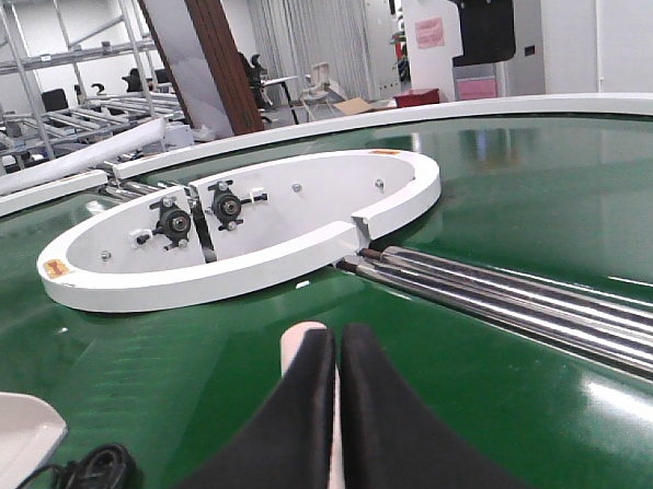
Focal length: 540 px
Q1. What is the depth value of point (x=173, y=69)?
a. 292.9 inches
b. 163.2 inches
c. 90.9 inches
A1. c.

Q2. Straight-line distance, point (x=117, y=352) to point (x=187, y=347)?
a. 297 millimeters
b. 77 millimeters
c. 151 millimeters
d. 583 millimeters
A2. b.

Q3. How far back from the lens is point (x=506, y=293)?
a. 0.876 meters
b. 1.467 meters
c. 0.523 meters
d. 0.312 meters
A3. c.

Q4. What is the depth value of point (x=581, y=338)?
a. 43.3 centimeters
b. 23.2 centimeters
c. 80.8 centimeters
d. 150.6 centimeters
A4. a.

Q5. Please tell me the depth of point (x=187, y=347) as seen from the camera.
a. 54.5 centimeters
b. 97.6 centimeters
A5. a.

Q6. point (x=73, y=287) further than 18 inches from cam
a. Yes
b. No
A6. a.

